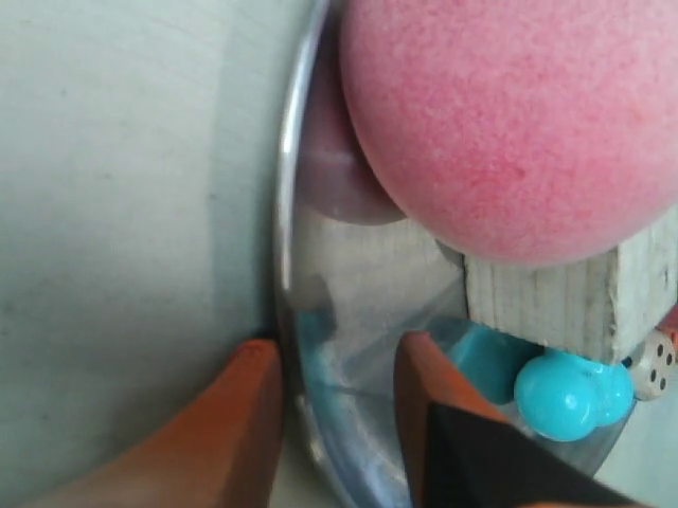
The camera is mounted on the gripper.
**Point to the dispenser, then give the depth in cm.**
I don't see the dispenser anywhere in the frame.

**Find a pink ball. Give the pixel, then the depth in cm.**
x=519, y=118, 9.0 cm

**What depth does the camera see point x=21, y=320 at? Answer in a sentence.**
The distance from the camera to point x=21, y=320 comes out to 8.7 cm.

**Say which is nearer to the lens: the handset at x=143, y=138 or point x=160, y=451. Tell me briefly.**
The camera can't see the handset from here.

